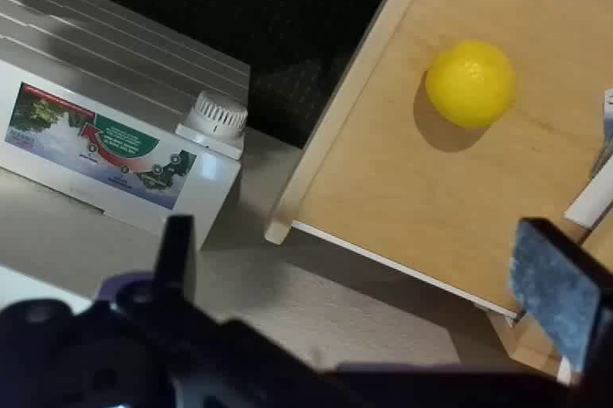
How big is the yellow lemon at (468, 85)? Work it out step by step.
Physical span ≈ 6.8 cm
Opposite edges: (441, 114), (502, 52)
Span in the image = √((502 − 441)² + (114 − 52)²) = 87 px
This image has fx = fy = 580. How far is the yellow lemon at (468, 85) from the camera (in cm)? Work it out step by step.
Distance = focal length × physical span / span in the image = 580 × 6.8 / 87 = 45.3 cm
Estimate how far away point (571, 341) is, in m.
0.13
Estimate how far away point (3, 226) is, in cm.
60.1
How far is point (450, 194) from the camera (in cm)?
56.4
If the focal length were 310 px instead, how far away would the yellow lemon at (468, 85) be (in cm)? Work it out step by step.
Distance = focal length × physical span / span in the image = 310 × 6.8 / 87 = 24.2 cm
